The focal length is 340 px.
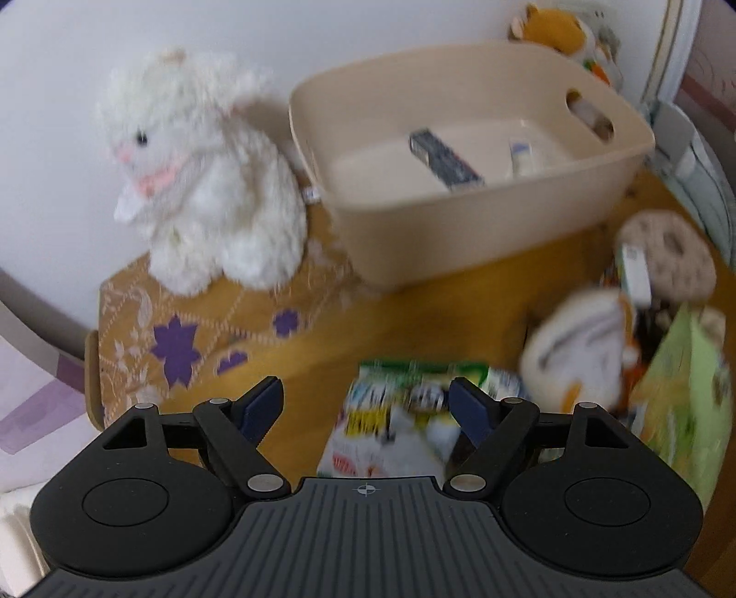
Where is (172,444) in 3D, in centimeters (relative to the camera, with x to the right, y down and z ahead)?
(-5.6, 4.0, 8.1)

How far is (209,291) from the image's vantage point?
0.34 metres

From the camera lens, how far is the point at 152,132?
0.18 meters

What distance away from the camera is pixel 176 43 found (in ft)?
0.62

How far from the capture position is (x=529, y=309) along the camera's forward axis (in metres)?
0.28

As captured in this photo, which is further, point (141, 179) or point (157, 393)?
point (157, 393)

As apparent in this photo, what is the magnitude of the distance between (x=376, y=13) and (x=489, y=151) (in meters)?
0.21

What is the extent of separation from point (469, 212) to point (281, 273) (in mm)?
178

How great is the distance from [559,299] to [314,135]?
0.946 feet

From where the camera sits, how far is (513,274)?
0.988 ft

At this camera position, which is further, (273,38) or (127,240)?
(127,240)

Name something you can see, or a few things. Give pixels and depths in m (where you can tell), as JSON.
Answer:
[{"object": "white plush rabbit", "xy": [202, 169], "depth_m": 0.211}, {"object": "patterned cloth", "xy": [184, 335], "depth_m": 0.320}, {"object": "white tube", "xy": [522, 156]}, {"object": "dark flat box", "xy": [444, 158], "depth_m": 0.353}, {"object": "green bag", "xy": [681, 405]}, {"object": "beige bin", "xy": [483, 221]}]

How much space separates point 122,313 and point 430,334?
365 millimetres

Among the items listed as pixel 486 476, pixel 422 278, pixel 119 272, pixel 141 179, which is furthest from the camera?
pixel 119 272

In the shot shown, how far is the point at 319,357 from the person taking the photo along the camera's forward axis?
0.29m

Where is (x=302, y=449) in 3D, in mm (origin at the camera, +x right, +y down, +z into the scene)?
(-52, 120, 259)

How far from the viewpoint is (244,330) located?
1.027 feet

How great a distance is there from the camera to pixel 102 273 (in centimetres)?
36.2
